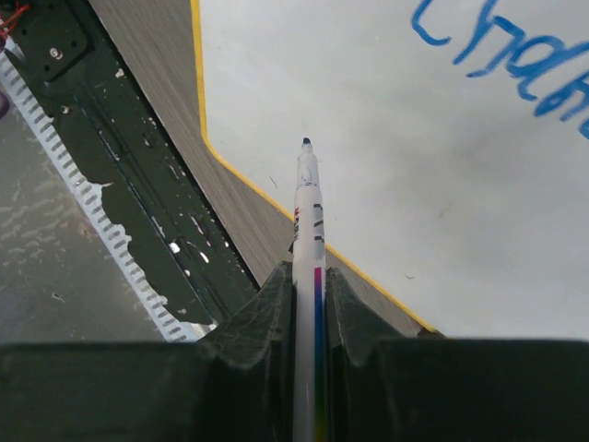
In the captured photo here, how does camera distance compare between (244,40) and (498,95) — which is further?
(244,40)

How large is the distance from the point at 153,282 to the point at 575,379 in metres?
0.444

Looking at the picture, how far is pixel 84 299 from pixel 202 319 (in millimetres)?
145

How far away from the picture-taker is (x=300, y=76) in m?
0.222

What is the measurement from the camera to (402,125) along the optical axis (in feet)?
0.653

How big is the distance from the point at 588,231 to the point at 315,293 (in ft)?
0.456

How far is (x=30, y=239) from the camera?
46.5 cm

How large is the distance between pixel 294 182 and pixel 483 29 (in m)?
0.184

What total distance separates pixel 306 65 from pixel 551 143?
0.410 feet

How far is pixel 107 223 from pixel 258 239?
169mm

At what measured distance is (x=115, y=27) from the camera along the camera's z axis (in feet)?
1.278

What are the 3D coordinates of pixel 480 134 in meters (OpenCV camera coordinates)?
(0.083, -0.038, 0.172)

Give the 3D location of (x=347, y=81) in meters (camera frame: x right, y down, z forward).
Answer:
(0.027, -0.071, 0.203)

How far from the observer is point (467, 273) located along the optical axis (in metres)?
0.250

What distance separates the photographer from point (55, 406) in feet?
0.105

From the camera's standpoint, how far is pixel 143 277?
0.438 m

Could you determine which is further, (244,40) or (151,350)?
(244,40)

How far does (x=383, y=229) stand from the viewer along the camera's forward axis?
0.905 feet

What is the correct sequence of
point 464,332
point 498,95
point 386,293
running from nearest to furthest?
point 498,95 → point 464,332 → point 386,293

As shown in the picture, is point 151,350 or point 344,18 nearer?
point 151,350

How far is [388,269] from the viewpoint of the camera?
0.314 m

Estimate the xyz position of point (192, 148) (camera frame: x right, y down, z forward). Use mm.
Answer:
(-98, -71, 394)

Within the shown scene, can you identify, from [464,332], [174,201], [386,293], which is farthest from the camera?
[174,201]
